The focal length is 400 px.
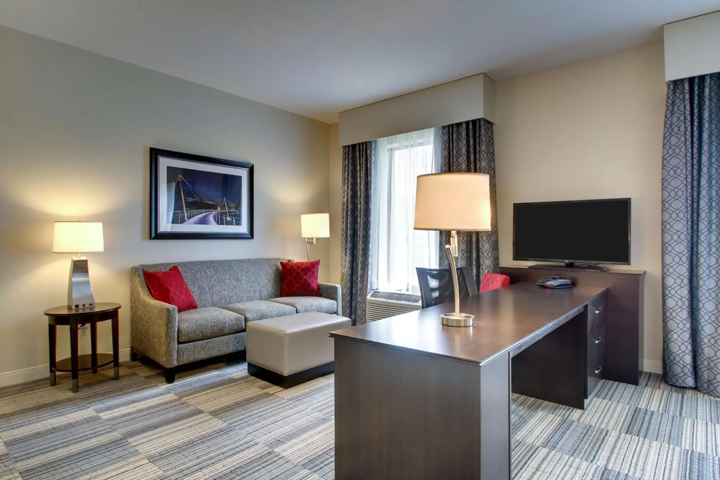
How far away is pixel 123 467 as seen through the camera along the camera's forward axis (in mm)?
2037

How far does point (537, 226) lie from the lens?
3707mm

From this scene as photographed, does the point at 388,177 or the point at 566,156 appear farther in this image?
the point at 388,177

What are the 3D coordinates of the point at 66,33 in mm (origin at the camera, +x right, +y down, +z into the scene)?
(-2294, -1620, 3154)

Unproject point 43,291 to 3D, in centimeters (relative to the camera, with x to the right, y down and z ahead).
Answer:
(-258, 42, 329)

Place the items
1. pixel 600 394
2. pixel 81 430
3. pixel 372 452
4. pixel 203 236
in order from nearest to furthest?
pixel 372 452
pixel 81 430
pixel 600 394
pixel 203 236

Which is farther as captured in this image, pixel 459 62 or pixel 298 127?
pixel 298 127

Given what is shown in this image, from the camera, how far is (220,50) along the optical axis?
3420 millimetres

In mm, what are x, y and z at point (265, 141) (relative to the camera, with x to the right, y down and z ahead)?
(-1150, -1187, 4883)

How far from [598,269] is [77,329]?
13.7 ft

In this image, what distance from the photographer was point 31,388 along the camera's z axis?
10.1 feet

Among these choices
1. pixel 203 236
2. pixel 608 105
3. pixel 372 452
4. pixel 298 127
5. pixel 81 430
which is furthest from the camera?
pixel 298 127

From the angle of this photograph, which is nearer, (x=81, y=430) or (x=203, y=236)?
(x=81, y=430)

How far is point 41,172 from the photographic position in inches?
128

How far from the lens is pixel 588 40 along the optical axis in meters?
3.28

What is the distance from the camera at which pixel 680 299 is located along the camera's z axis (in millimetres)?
3039

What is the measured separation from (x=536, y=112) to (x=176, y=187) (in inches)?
143

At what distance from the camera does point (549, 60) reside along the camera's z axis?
12.1 ft

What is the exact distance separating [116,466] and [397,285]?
3.39m

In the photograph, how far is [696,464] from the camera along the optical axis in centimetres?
205

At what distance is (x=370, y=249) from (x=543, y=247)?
2.06 m

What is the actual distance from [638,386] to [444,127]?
2.89 m

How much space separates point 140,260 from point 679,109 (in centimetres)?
474
